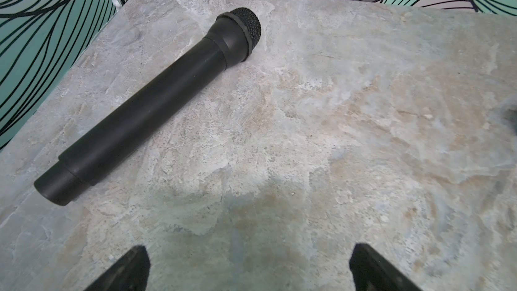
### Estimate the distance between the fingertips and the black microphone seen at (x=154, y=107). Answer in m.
0.138 m

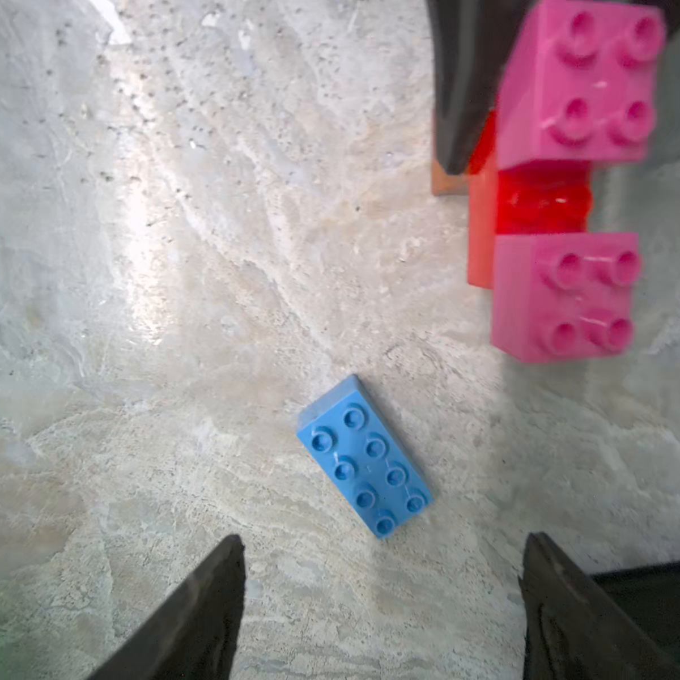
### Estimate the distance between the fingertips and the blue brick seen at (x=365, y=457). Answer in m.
0.068 m

